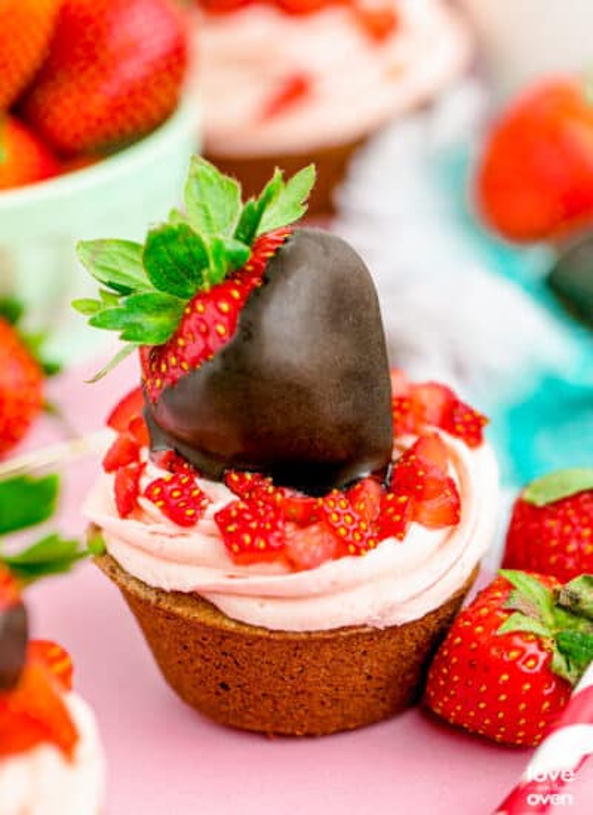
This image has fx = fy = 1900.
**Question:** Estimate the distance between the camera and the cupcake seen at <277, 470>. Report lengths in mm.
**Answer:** Approx. 306 mm

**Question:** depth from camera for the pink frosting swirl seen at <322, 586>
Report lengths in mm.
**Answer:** Approx. 301 mm

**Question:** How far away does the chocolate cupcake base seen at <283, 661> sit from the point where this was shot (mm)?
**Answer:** Approx. 314 mm

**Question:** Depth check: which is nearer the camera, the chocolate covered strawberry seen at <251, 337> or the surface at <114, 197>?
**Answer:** The chocolate covered strawberry seen at <251, 337>

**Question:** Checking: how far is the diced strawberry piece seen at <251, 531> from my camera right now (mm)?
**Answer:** Approx. 299 mm

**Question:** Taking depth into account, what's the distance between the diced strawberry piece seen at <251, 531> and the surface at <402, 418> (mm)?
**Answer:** Approx. 44 mm

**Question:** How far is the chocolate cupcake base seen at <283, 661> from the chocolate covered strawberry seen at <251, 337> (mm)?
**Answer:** Approx. 58 mm

